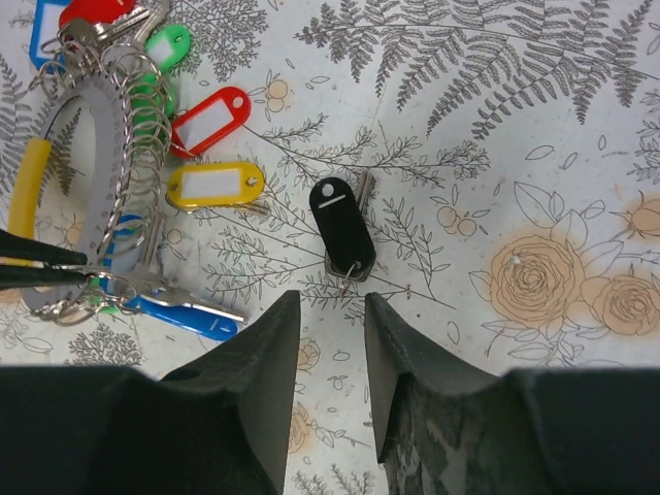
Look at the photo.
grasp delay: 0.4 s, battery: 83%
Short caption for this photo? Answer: Keys with colorful tags on a botanical-print surface
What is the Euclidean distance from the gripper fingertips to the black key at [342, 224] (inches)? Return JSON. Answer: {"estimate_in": 2.1}
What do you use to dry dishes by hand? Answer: A dish towel
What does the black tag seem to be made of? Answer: It seems to be made of plastic.
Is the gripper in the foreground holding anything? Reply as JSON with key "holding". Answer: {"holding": null}
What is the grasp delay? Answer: 0.4 s
